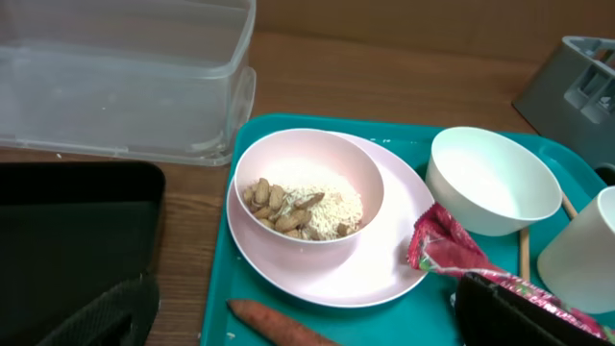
Reading the picture as a north-up map, is the wooden chopstick at (524, 234) further north than the carrot at (259, 312)? yes
Which side of the wooden chopstick at (524, 234) is the inner side, facing the carrot at (259, 312), in the image, left or right? left
Should I advise someone starting from the wooden chopstick at (524, 234) to search to the right in the image for the carrot at (259, 312)? no
